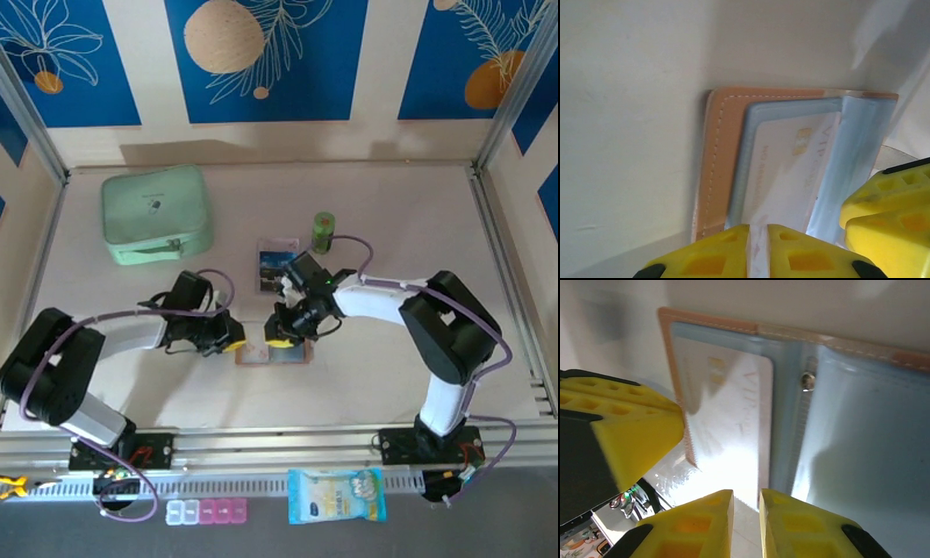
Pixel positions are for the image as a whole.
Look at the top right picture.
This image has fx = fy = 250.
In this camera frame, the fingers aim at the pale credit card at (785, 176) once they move up.
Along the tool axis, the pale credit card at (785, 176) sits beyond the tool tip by 1 inch.
